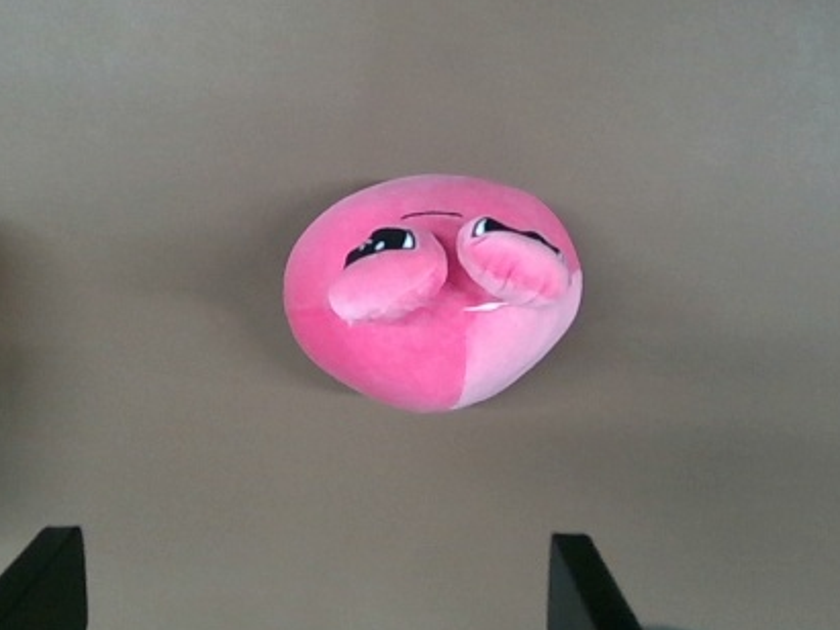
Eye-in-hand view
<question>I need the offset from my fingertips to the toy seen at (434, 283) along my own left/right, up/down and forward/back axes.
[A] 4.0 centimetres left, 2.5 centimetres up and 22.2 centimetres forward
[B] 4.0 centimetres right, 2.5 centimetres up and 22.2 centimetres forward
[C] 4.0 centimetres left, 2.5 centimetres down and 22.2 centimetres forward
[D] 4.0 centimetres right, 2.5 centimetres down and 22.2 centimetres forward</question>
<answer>B</answer>
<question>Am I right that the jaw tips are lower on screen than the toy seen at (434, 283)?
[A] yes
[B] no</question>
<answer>A</answer>
